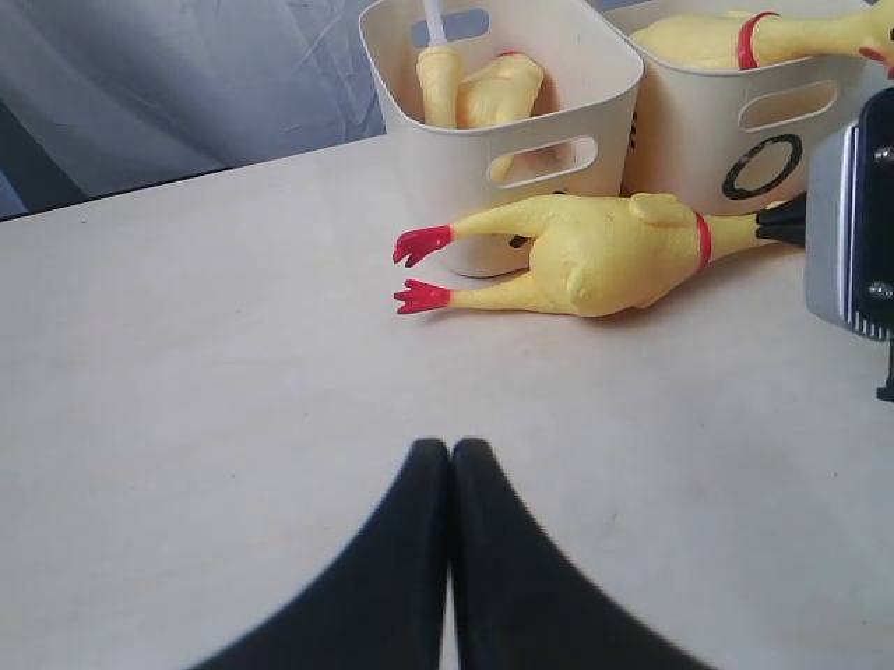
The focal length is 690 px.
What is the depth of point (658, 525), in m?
0.40
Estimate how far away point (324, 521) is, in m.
0.42
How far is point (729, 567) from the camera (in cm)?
37.5
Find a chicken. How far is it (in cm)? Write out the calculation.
Position in the image: (606, 254)
Opposite edges: (583, 197), (583, 316)
Size in pixels = 316 − 197 = 119 px
Actual size ≈ 8.2 cm
Depth = focal length × actual size ÷ size in pixels = 690 × 8.2 ÷ 119 = 47.5 cm
